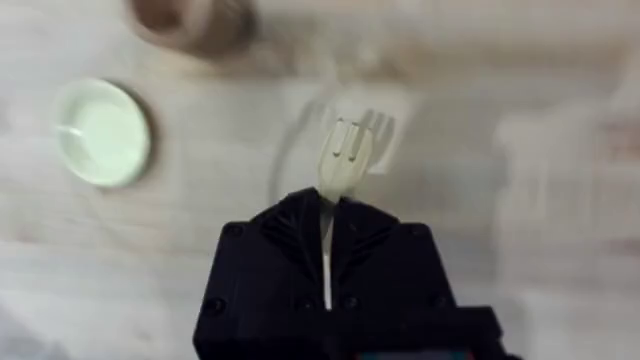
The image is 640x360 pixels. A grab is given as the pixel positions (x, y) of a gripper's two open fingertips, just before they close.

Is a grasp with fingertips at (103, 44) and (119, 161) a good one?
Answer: No

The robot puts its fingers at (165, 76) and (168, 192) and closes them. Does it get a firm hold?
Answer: No

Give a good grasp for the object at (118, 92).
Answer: [[100, 74], [116, 188]]

